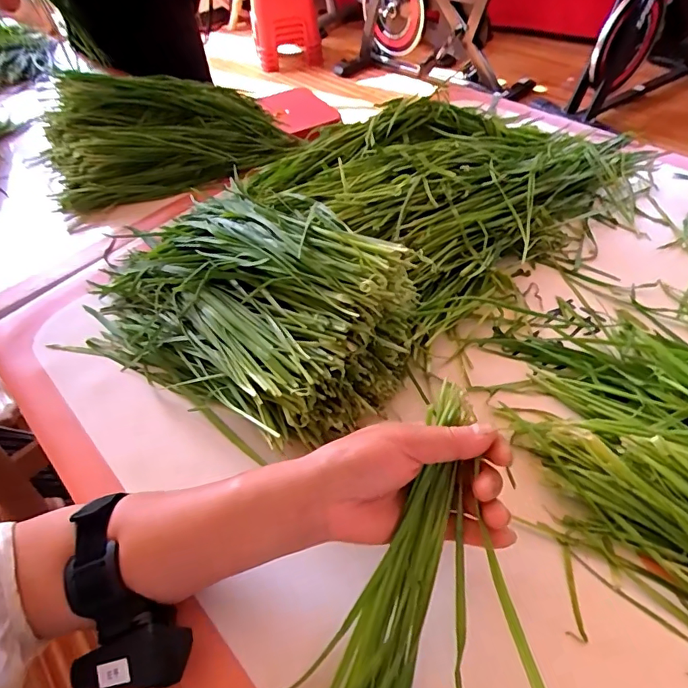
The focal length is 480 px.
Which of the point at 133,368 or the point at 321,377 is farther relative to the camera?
the point at 133,368

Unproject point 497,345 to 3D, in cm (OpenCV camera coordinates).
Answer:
(14.2, 0.2, 44.3)

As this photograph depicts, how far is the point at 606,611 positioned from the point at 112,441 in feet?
1.259

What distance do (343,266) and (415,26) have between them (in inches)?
100.69

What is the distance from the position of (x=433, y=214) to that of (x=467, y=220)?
0.035 m

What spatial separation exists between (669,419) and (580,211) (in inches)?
11.48

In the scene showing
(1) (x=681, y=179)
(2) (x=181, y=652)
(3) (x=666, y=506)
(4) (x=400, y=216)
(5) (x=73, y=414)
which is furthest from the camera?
(1) (x=681, y=179)

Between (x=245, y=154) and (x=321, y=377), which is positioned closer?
(x=321, y=377)

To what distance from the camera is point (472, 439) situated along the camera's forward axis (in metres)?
0.278

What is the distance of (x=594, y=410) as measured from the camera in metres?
0.388

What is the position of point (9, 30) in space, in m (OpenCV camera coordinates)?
(-0.727, -0.683, 1.042)

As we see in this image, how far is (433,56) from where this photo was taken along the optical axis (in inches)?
90.72

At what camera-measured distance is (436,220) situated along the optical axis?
19.26 inches

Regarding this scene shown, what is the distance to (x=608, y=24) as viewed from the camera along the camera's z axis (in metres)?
1.830

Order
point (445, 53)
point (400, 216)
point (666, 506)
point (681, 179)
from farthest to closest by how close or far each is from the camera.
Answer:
point (445, 53), point (681, 179), point (400, 216), point (666, 506)

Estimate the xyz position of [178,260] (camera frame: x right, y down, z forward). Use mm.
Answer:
(-154, -78, 444)

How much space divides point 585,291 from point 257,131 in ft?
1.631

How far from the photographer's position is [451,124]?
60.9 centimetres

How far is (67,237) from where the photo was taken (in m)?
0.596

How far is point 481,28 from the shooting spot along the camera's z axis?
219.5cm

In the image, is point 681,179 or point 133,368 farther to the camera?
point 681,179

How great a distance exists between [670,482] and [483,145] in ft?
1.359

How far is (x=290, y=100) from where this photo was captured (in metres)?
1.330
